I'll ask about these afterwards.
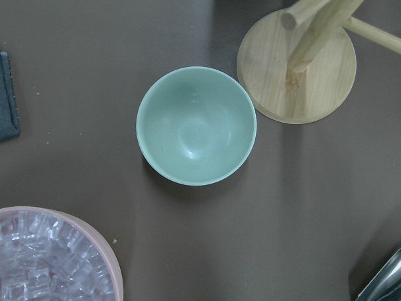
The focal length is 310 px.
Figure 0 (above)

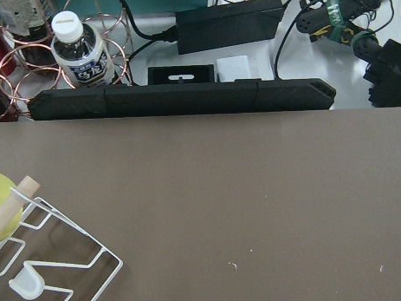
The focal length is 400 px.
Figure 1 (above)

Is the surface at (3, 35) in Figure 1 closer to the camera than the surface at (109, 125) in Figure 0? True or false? False
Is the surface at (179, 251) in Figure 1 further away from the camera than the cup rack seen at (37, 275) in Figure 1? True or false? True
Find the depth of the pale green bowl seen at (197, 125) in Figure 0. 39.1 centimetres
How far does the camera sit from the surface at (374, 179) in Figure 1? 49.8 centimetres
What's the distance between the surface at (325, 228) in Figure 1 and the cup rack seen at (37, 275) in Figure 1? 32.2 centimetres
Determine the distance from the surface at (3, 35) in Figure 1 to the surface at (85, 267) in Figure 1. 37.1 centimetres
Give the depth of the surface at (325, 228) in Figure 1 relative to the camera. 47.5 centimetres
